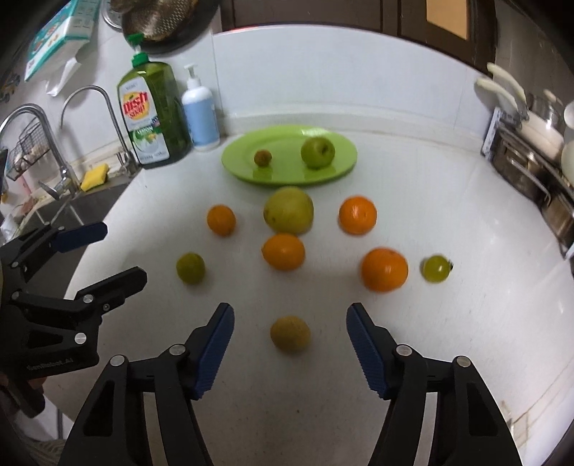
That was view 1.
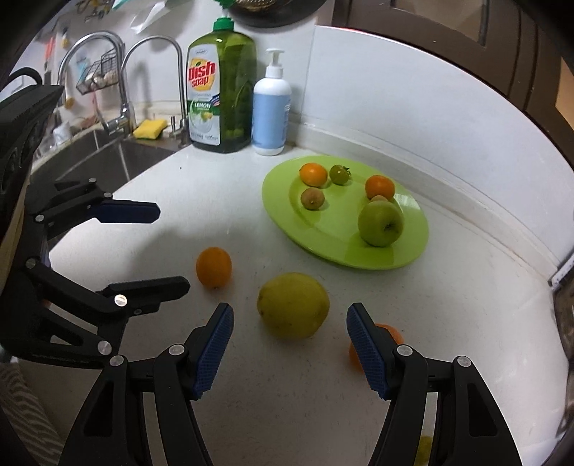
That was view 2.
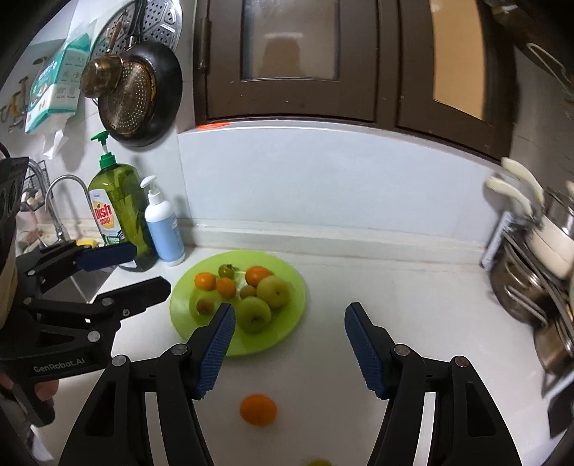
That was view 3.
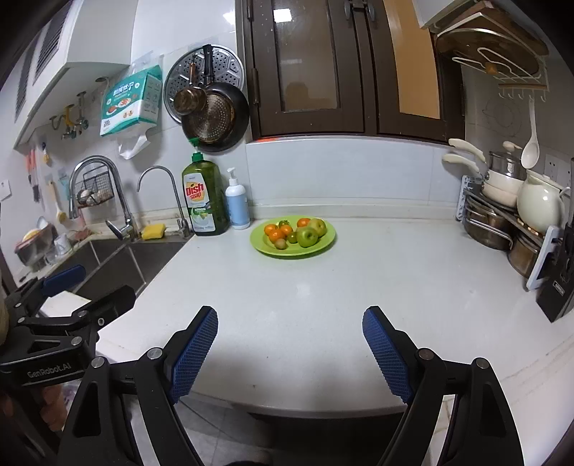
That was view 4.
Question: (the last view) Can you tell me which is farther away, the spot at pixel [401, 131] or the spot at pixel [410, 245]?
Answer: The spot at pixel [401, 131].

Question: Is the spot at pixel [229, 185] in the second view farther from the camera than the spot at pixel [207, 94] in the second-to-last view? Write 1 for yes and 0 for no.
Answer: 0

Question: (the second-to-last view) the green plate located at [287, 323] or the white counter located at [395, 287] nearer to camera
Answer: The green plate.

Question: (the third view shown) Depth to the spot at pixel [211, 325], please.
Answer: 95 mm.

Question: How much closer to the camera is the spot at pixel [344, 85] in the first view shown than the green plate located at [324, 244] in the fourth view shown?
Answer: 145 mm.

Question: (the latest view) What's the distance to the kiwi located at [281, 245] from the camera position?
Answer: 532 mm.

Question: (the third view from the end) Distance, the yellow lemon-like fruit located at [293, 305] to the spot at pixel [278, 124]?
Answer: 292 mm.

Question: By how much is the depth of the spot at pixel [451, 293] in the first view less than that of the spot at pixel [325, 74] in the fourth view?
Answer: 367 mm.

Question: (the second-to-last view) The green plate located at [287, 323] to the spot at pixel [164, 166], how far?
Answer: 382 mm.

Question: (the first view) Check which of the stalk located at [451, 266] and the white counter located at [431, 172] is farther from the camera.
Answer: The white counter.

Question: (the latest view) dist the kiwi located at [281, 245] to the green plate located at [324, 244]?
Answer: 104 mm.

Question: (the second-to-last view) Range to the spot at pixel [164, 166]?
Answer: 383 mm.

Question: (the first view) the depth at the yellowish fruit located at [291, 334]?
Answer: 147 mm.

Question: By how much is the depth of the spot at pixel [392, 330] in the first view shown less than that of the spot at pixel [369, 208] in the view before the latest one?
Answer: 237 mm.

